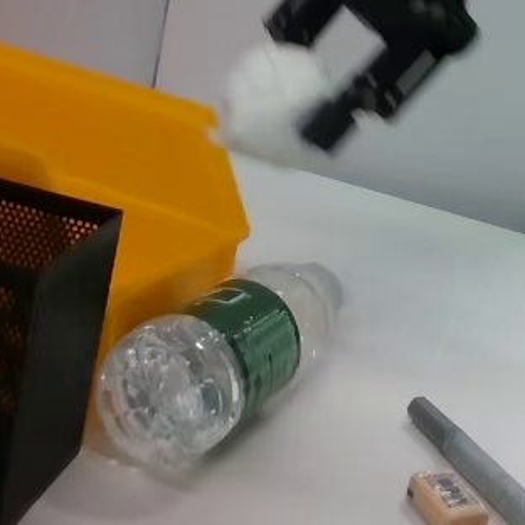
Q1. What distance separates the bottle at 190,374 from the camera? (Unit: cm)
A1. Around 42.5 cm.

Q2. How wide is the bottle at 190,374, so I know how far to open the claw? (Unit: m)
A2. About 0.057 m, judging by the image.

